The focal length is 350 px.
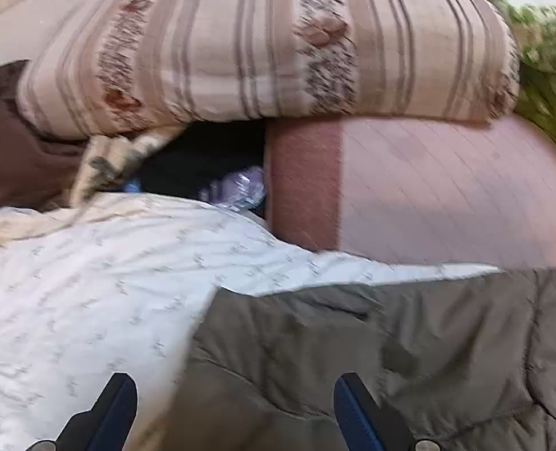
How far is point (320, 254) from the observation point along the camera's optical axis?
473 mm

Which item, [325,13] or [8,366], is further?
[325,13]

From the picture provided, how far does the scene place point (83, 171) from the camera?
447 mm

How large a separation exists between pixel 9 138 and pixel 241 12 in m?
0.399

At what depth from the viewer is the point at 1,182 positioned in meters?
0.445

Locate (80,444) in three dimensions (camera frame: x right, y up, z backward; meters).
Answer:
(-0.046, -0.050, -0.061)

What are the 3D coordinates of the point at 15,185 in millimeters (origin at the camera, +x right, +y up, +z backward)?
(-411, 84, -444)

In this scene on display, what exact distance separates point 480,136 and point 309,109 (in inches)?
9.94

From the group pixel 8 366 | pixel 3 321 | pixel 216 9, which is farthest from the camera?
pixel 216 9

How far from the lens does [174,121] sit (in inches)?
19.17

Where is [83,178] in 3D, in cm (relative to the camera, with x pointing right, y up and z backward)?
(-27.6, 7.7, -45.1)

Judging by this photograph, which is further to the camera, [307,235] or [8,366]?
[307,235]

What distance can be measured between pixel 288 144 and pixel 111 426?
45.3 cm

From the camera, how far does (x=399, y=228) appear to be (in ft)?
1.531

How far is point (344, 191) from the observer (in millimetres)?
466

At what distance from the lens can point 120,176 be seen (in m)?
0.506

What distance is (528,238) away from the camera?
435mm

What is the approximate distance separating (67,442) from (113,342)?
315 millimetres

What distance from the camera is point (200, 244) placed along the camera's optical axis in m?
0.461

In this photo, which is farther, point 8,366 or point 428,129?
point 428,129

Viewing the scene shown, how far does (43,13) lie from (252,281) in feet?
2.645

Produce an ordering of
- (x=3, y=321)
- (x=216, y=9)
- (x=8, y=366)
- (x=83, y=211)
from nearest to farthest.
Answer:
(x=8, y=366)
(x=3, y=321)
(x=216, y=9)
(x=83, y=211)
